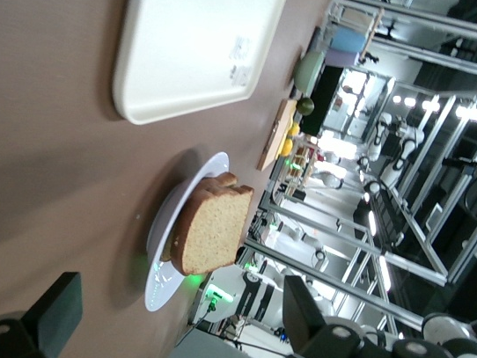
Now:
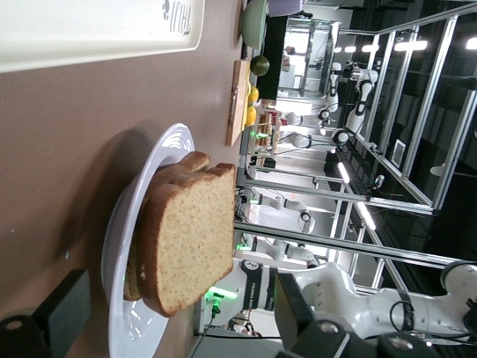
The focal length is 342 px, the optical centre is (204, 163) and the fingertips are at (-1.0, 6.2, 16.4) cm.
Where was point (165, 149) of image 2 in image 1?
[210, 167]
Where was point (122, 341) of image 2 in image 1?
[152, 286]
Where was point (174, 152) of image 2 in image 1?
[214, 170]
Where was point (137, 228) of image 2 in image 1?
[180, 213]
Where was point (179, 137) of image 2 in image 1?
[220, 161]
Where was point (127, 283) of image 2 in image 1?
[164, 247]
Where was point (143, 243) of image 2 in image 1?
[181, 223]
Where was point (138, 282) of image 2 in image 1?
[171, 248]
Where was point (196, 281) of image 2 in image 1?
[207, 260]
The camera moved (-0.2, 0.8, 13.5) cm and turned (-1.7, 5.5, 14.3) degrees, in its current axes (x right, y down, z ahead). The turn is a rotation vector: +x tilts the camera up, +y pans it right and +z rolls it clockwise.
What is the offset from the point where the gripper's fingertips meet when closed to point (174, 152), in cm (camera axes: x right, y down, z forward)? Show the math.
Same point in image 1: (214, 170)
Lens distortion: small
Without the rotation = (214, 170) rotated by (1.7, -5.5, -14.3) degrees = (182, 161)
Disparity in y = 161 − 152 = 9 px, too small to triangulate
Depth by eye ≈ 30.8 cm
Right of the camera = (x − centre x) × depth ÷ focal length = (174 − 204) × 30.8 ÷ 342 = -2.7 cm
Down from the camera = (y − centre y) × depth ÷ focal length = (152 − 163) × 30.8 ÷ 342 = -1.0 cm
Offset = (right, down, depth) − fingertips = (-2.7, -1.0, 30.8) − (-1.0, 6.2, 16.4) = (-1.7, -7.2, 14.4) cm
Would closing now pinch that exact spot? no
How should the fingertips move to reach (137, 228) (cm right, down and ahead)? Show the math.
Same point in image 1: (180, 213)
Lens distortion: small
Without the rotation = (180, 213) rotated by (1.7, -5.5, -14.3) degrees = (159, 212)
Disparity in x = 159 − 137 = 22 px
Pixels from centre = 159 − 204 = -45 px
Depth = (focal length × move right − pixels from centre × move ahead) ÷ disparity = (342 × (-0.2) − (-45) × 13.5) ÷ 22 = (-68.4 − (-607.5)) ÷ 22 = 539.1 ÷ 22 = 24.5 cm
Right of the camera = (x − centre x) × depth ÷ focal length = (137 − 204) × 24.5 ÷ 342 = -4.8 cm
Down from the camera = (y − centre y) × depth ÷ focal length = (228 − 163) × 24.5 ÷ 342 = 4.7 cm
Offset = (right, down, depth) − fingertips = (-4.8, 4.7, 24.5) − (-1.0, 6.2, 16.4) = (-3.8, -1.5, 8.1) cm
Would closing now pinch that exact spot? no
